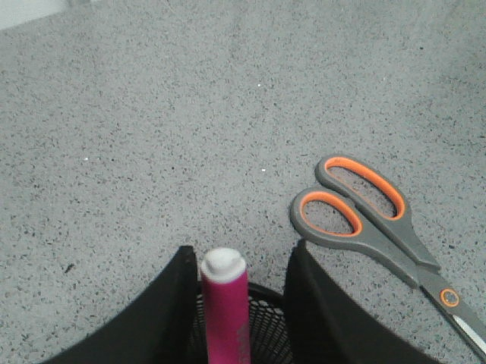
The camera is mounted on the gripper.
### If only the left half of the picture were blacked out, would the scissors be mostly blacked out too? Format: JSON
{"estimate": "no"}

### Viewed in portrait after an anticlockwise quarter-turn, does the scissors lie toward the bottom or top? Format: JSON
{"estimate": "top"}

